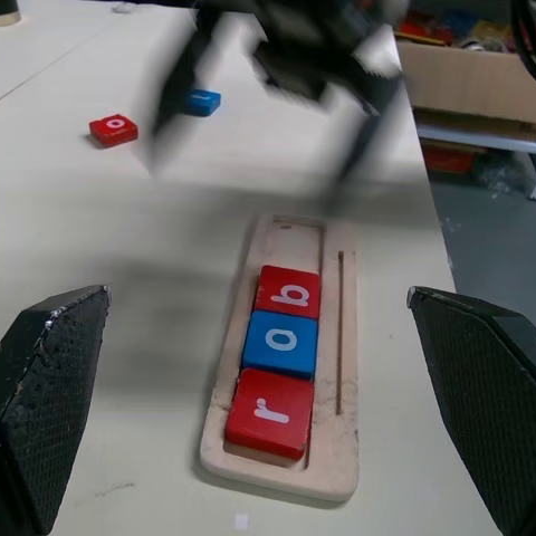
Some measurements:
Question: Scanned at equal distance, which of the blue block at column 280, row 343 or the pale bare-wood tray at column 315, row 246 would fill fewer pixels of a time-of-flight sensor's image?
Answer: the blue block

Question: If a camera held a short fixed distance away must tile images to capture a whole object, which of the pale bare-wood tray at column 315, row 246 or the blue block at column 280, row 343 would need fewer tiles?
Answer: the blue block

